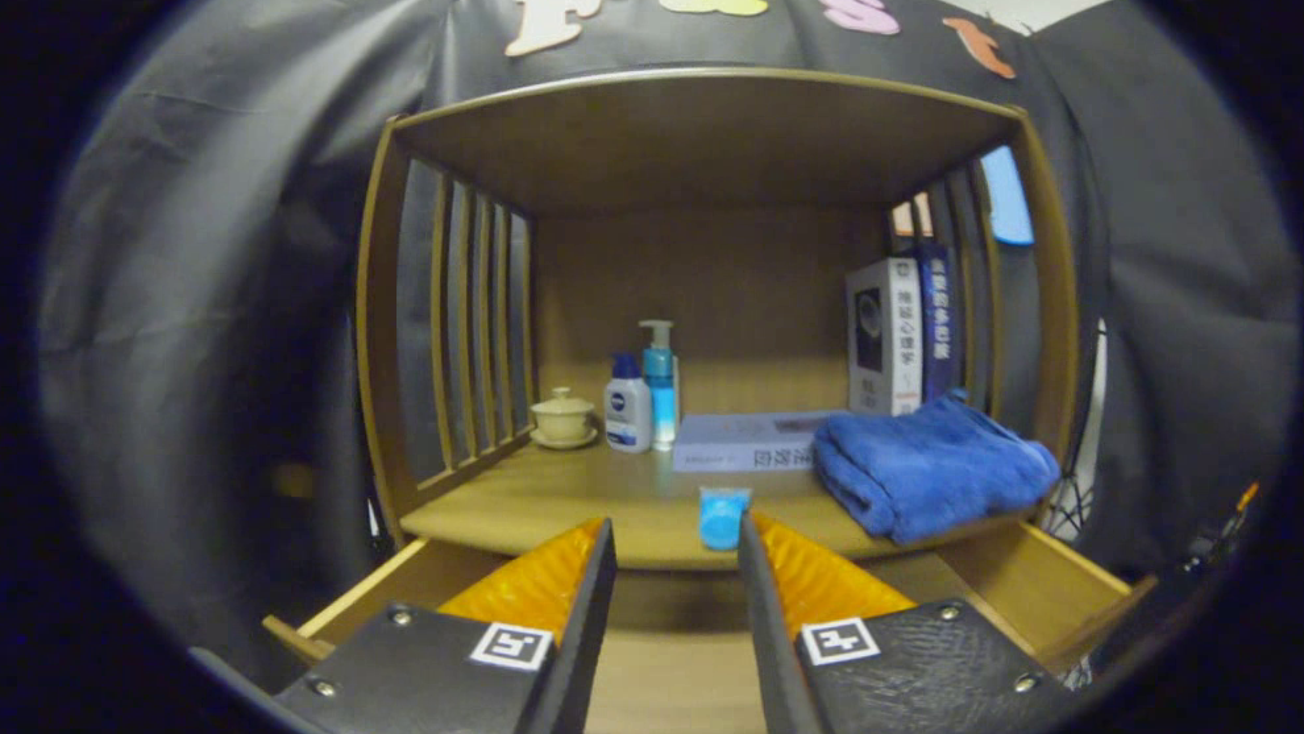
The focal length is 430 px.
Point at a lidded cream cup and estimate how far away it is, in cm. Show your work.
Position in the image: (563, 418)
Endpoints: (532, 418), (597, 418)
Span in pixels = 597 - 532 = 65 px
Real span ≈ 8.4 cm
Depth = focal length * real span / span in pixels = 430 * 8.4 / 65 = 55.6 cm
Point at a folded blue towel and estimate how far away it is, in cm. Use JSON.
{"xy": [931, 467], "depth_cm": 25.4}
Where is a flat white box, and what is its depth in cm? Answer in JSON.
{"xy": [747, 442], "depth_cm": 44.1}
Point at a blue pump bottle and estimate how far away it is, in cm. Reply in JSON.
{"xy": [659, 381], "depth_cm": 52.9}
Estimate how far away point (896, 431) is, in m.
0.333
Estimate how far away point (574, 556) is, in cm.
11.4
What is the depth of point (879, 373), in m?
0.472
